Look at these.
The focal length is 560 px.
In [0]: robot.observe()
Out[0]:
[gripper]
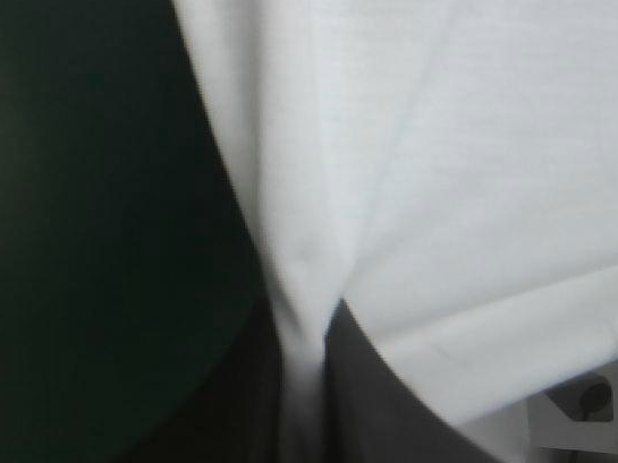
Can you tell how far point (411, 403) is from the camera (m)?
approximately 0.080 metres

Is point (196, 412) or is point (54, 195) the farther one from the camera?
point (54, 195)

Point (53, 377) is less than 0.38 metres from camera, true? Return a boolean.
true

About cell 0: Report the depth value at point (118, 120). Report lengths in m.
approximately 0.150 metres

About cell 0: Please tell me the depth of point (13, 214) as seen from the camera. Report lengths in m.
approximately 0.154 metres

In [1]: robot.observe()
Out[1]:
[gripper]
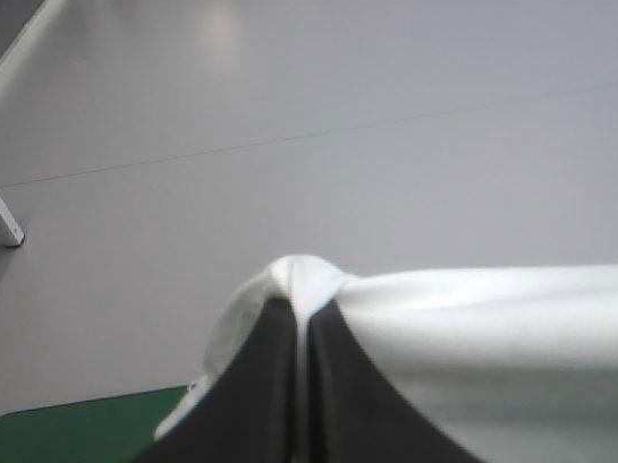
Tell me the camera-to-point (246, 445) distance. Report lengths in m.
approximately 0.069 metres

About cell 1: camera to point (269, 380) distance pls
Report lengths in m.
approximately 0.085 metres

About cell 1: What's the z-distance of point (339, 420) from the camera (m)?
approximately 0.075 metres

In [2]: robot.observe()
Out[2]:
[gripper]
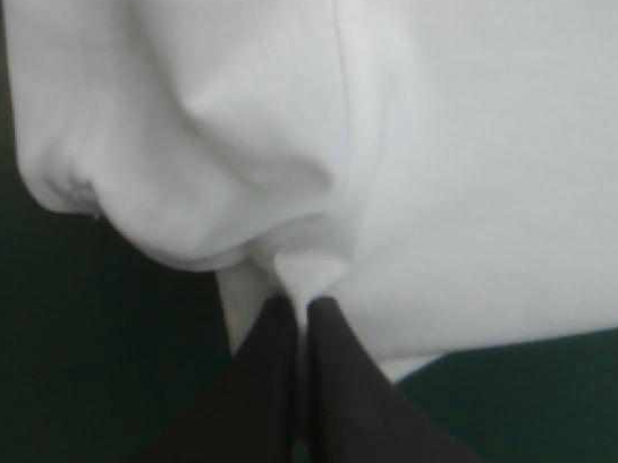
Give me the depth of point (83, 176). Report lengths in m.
approximately 0.113 metres

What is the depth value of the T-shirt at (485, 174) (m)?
approximately 0.129 metres

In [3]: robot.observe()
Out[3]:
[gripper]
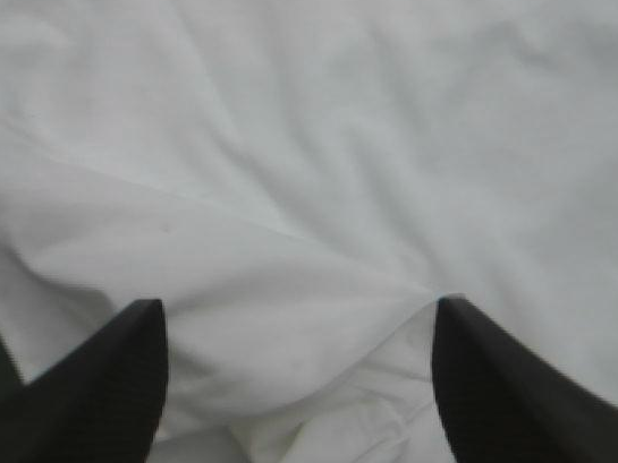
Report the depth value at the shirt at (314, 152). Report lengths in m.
approximately 0.237 metres

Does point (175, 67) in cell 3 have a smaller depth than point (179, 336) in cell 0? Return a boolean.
false

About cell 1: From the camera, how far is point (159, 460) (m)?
approximately 0.065 metres

